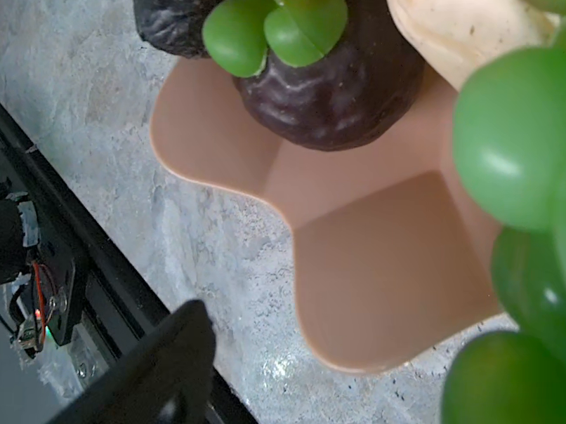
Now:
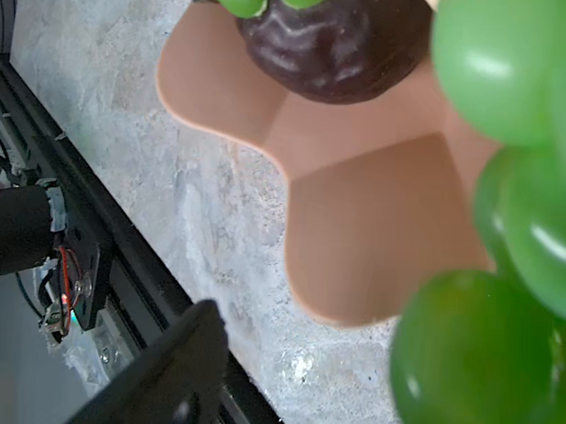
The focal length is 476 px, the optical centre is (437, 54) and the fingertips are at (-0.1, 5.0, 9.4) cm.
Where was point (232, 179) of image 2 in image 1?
[211, 194]
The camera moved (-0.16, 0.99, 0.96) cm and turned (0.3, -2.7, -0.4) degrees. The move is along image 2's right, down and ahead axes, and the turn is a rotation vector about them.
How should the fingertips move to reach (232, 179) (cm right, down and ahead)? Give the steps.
Same point in image 1: (211, 194)
Lens distortion: small
With the camera's turn undone = (211, 194) rotated by (-0.3, 2.7, 0.4) degrees = (237, 192)
Parallax in y = 192 − 179 = 13 px
Pixels from centre = 192 − 54 = 138 px
Depth = (focal length × move down − pixels from centre × move ahead) ÷ parallax = (476 × 0.99 − 138 × 0.96) ÷ 13 = (471.24 − 132.48) ÷ 13 = 338.76 ÷ 13 = 26.1 cm
Right of the camera ≈ -11.3 cm
Down from the camera ≈ 6.4 cm
From the fingertips = (right, down, depth) − fingertips = (-11.3, 6.4, 26.1) − (-0.1, 5.0, 9.4) = (-11.2, 1.4, 16.7) cm
Between the fingers? no
